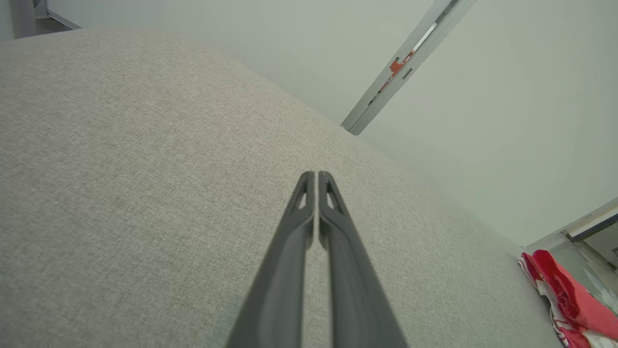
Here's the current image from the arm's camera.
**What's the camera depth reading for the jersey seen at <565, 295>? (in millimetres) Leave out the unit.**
374

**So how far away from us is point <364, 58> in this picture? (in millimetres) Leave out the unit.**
660

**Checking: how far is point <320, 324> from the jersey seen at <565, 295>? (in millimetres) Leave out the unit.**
485

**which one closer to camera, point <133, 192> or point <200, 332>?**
point <200, 332>

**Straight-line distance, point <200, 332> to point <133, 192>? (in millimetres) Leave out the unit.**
106

